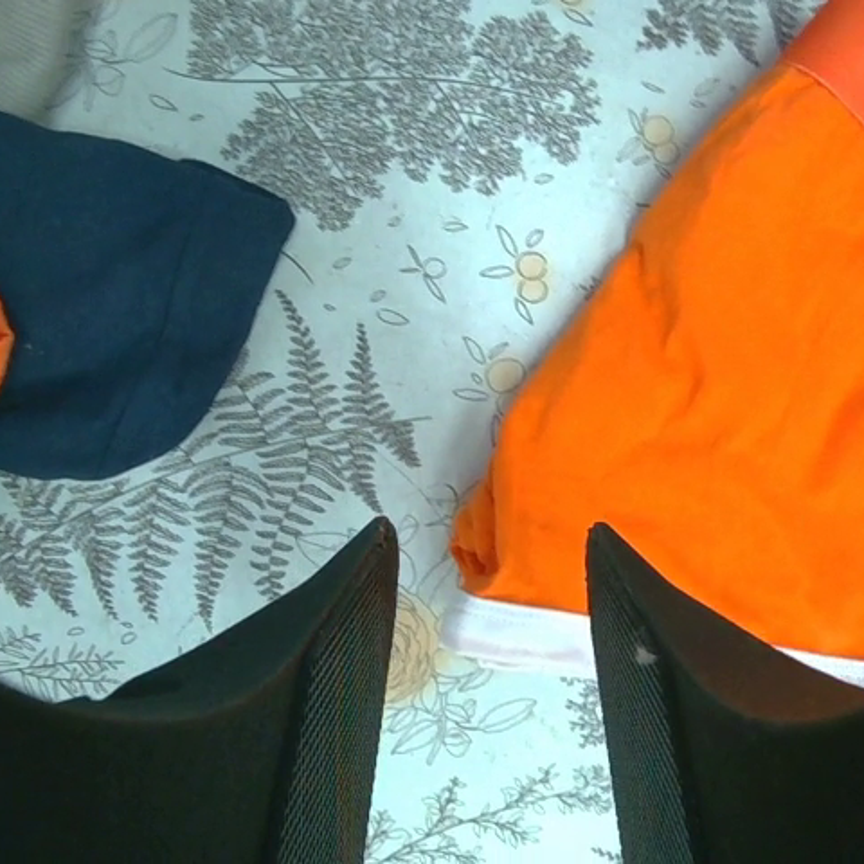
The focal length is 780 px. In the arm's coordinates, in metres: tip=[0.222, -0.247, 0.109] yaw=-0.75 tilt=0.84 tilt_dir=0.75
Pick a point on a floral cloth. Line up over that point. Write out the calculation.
Floral cloth: pixel (467, 130)
Spot straight below the gripper: (477, 490)
Gap right in the image ≈ -0.004 m
Gap up in the image ≈ 0.115 m
Image right, in the arm's axes = (cos(yaw), sin(yaw)) = (cos(-0.75), sin(-0.75)) = (0.732, -0.682)
Image up, in the arm's axes = (-sin(yaw), cos(yaw)) = (0.682, 0.732)
Move = gap right × image right + gap up × image up = -0.004 × (0.732, -0.682) + 0.115 × (0.682, 0.732) = (0.076, 0.087) m
New position = tip + move = (0.222, -0.247) + (0.076, 0.087) = (0.298, -0.160) m
Distance to move = √(0.076² + 0.087²) = 0.116 m
Lined up already (within 0.02 m)? 0.116 ≥ 0.02, so no
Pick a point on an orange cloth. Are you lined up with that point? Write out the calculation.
Orange cloth: pixel (837, 396)
Spot straight below the gripper: (477, 490)
Gap right in the image ≈ 0.110 m
Gap up in the image ≈ 0.029 m
Image right, in the arm's axes = (cos(yaw), sin(yaw)) = (cos(-0.75), sin(-0.75)) = (0.732, -0.682)
Image up, in the arm's axes = (-sin(yaw), cos(yaw)) = (0.682, 0.732)
Move = gap right × image right + gap up × image up = 0.110 × (0.732, -0.682) + 0.029 × (0.682, 0.732) = (0.100, -0.054) m
New position = tip + move = (0.222, -0.247) + (0.100, -0.054) = (0.322, -0.301) m
Distance to move = √(0.100² + (-0.054)²) = 0.114 m
Lined up (within 0.02 m)? 0.114 ≥ 0.02, so no
